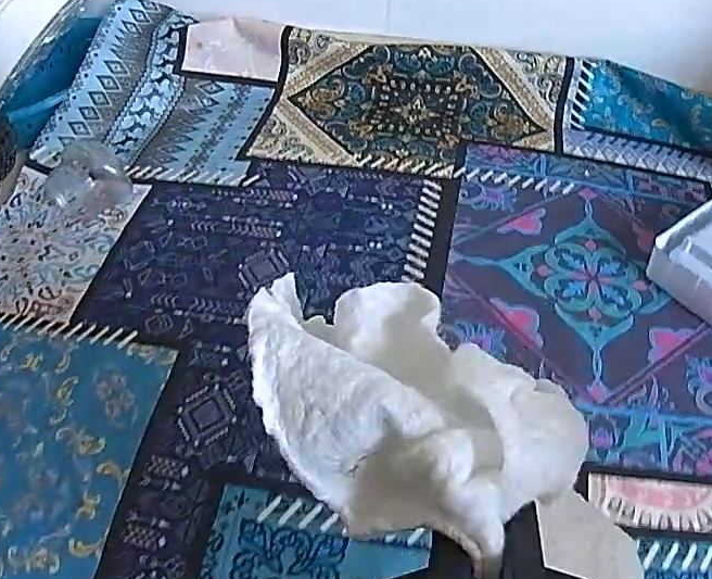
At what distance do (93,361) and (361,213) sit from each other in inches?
7.73

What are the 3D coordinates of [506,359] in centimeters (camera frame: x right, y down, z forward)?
(8.1, 3.8, 35.5)

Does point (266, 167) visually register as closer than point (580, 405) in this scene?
No

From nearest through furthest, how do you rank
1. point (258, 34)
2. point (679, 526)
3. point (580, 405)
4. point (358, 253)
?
point (679, 526), point (580, 405), point (358, 253), point (258, 34)

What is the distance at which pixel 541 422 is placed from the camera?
0.360ft

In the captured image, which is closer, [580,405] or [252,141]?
[580,405]

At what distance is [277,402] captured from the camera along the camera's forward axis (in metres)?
0.111

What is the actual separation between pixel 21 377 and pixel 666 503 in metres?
0.360

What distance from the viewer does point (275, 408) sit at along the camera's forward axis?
11.1 centimetres

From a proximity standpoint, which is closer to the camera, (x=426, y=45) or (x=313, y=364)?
(x=313, y=364)

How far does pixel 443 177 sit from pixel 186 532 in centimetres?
29.9

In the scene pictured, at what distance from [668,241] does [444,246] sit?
5.68 inches

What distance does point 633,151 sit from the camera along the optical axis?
50.3 centimetres

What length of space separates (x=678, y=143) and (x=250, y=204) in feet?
1.156

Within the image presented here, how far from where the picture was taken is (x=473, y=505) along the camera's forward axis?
0.098 m

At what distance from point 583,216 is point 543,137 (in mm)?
101

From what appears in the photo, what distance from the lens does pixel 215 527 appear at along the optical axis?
0.958 ft

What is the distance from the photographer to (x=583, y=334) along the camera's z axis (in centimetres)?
36.7

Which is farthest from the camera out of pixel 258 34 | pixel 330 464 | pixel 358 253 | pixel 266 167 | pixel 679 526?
pixel 258 34

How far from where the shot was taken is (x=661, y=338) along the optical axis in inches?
14.32

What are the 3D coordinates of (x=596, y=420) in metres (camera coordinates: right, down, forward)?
(0.123, 0.067, 0.324)

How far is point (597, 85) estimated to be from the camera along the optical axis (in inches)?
20.14

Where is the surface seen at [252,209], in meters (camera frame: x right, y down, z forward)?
(-0.071, -0.055, 0.450)
